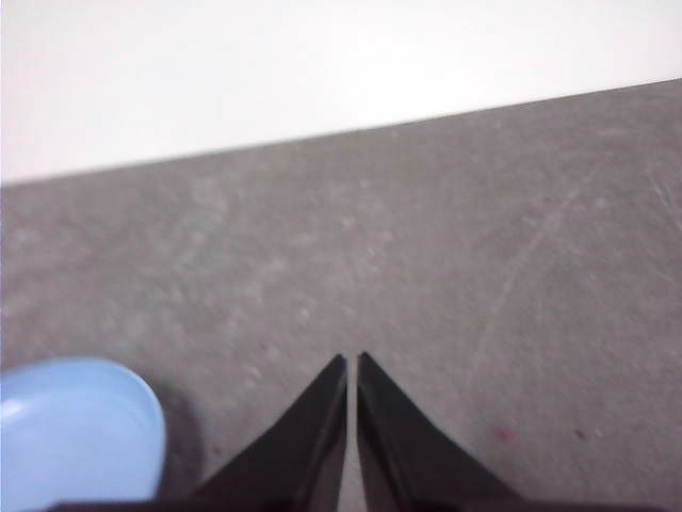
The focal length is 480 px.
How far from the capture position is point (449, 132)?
0.64 meters

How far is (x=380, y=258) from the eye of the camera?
0.41m

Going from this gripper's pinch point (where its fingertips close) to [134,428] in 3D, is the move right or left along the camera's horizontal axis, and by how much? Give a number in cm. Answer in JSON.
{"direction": "left", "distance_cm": 12.9}

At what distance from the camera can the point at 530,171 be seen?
505 millimetres

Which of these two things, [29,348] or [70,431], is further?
[29,348]

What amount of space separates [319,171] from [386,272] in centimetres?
25.0

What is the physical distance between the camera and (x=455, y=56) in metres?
0.64

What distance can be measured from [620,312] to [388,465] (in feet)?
0.95

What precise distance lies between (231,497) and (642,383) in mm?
269

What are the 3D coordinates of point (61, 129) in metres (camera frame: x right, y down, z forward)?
(-0.425, -0.184, 0.712)

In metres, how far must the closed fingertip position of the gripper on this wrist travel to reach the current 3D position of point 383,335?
0.21

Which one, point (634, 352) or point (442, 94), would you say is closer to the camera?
point (634, 352)

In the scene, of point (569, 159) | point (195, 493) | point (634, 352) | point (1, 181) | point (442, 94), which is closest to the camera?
point (195, 493)

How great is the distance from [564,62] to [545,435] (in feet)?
1.80

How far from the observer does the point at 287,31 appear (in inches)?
24.69

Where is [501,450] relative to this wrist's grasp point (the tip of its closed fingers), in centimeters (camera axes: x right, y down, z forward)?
(7.6, 7.0, 12.3)

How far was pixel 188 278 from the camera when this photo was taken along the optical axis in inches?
17.22

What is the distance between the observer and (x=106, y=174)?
2.391ft

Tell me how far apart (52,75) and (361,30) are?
0.43 meters

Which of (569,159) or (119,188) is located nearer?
(569,159)

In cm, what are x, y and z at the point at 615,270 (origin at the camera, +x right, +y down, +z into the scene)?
(19.2, 1.1, 34.9)

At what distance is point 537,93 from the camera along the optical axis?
0.66 m

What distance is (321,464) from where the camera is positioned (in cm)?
8.2

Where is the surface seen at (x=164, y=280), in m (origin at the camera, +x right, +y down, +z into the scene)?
(-0.170, 0.023, 0.442)

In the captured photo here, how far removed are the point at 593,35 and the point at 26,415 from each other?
713 mm

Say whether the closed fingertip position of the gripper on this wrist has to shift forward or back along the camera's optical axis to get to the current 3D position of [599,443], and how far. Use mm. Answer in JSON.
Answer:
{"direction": "forward", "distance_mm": 117}

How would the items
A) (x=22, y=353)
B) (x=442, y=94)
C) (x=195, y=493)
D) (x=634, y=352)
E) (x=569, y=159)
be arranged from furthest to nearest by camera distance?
(x=442, y=94)
(x=569, y=159)
(x=22, y=353)
(x=634, y=352)
(x=195, y=493)
